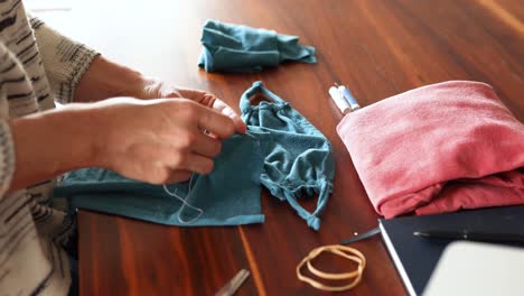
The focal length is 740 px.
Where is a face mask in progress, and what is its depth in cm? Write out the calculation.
Location: (290, 153)
Edge pixels: (254, 83), (319, 227)
Apparent size = √((319 − 254)² + (227 − 83)²) = 158 px
Real size ≈ 18.4 cm
Depth = focal length × real size / apparent size = 740 × 18.4 / 158 = 86.2 cm
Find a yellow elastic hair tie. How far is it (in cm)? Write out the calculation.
Location: (333, 276)
Edge pixels: (297, 273), (365, 264)
Apparent size = √((365 − 297)² + (273 − 264)²) = 69 px
Real size ≈ 7.2 cm
Depth = focal length × real size / apparent size = 740 × 7.2 / 69 = 77.2 cm
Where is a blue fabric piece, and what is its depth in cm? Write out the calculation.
Location: (162, 207)
Edge pixels: (55, 194), (259, 183)
Apparent size = √((259 − 55)² + (194 − 183)²) = 204 px
Real size ≈ 22.6 cm
Depth = focal length × real size / apparent size = 740 × 22.6 / 204 = 82.0 cm
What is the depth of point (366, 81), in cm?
98.8
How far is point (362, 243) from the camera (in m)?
0.784
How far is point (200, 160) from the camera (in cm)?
78.9
